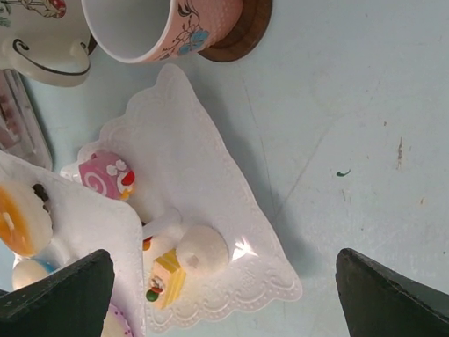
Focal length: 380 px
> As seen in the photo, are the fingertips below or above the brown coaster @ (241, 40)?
below
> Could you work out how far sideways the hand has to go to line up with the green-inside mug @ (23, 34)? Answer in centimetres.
17 cm left
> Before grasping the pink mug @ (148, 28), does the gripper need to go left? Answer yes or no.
yes
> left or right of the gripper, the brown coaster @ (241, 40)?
right
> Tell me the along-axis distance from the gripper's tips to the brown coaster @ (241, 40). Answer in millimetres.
223 mm
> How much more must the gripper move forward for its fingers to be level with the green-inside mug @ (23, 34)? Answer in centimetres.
24 cm
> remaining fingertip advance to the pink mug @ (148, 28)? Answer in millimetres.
203 mm
